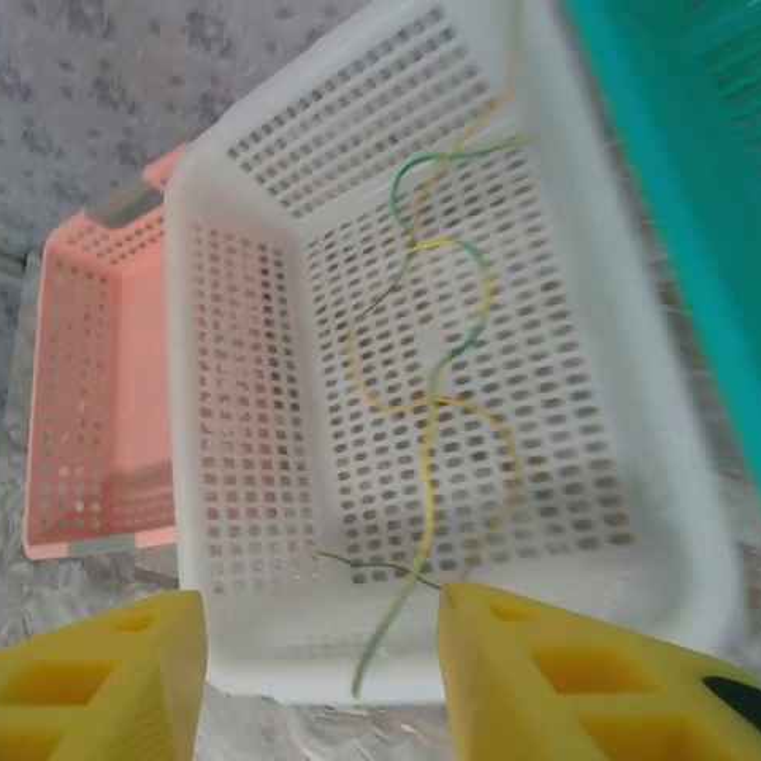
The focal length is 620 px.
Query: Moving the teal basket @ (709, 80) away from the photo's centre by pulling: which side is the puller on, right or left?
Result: right
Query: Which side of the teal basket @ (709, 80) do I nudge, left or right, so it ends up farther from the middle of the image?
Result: left
